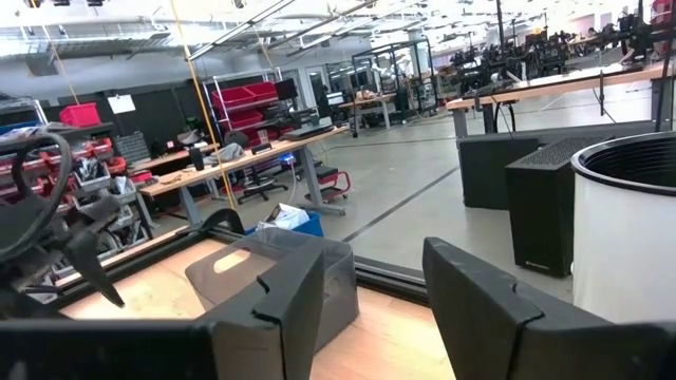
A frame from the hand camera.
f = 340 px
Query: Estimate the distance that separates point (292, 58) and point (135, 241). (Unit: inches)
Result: about 157.6in
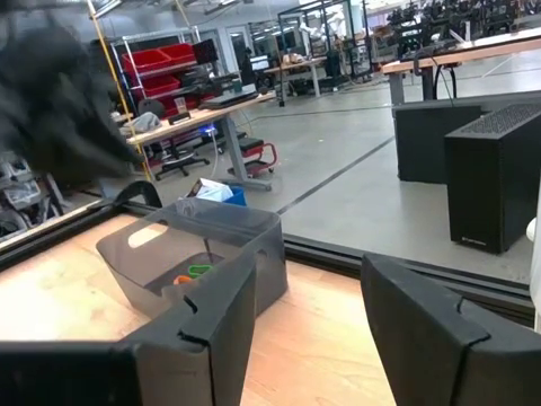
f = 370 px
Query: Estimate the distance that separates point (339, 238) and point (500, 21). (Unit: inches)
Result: about 84.4in
